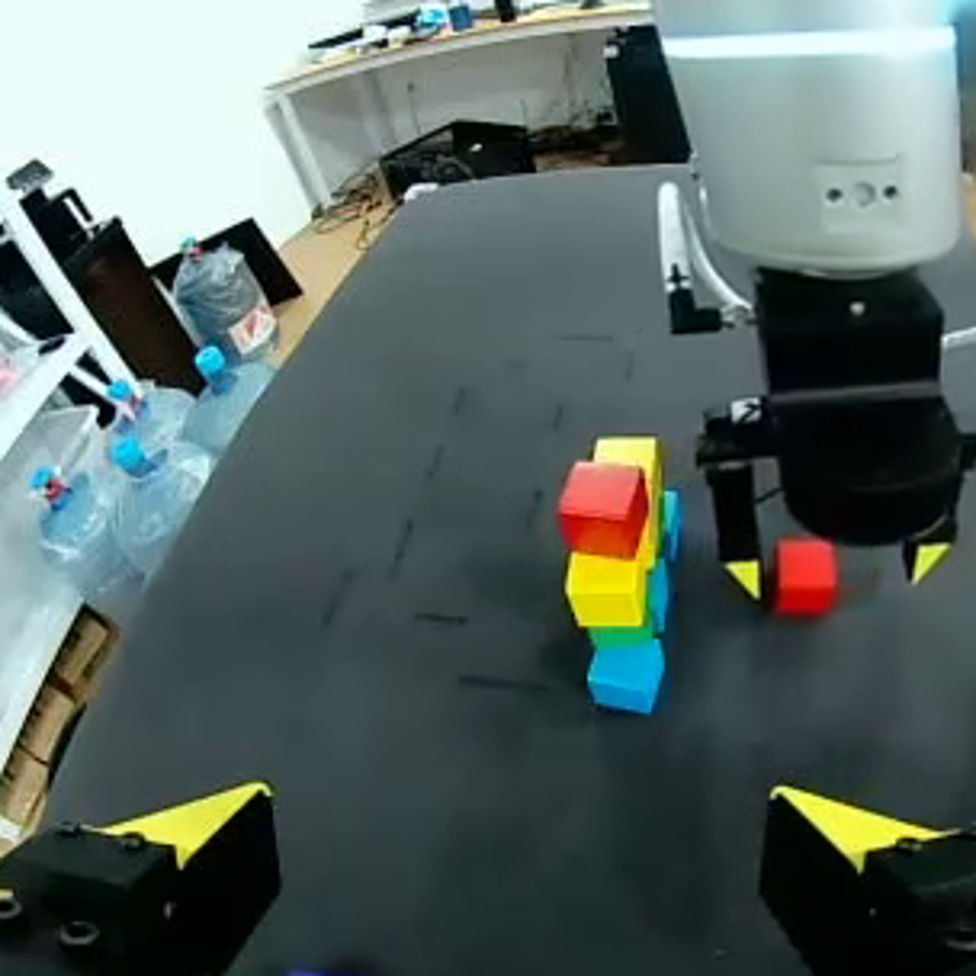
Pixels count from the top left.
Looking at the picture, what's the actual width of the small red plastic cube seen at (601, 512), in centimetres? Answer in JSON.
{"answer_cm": 4}

